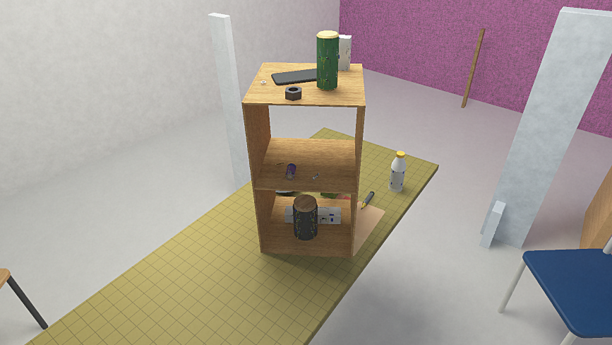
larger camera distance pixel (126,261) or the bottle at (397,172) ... pixel (126,261)
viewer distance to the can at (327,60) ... 0.87 metres
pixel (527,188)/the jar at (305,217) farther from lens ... pixel (527,188)
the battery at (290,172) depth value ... 1.04 metres
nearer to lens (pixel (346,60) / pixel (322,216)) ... pixel (346,60)
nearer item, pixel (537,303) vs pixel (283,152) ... pixel (283,152)
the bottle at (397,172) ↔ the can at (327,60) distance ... 0.63 metres
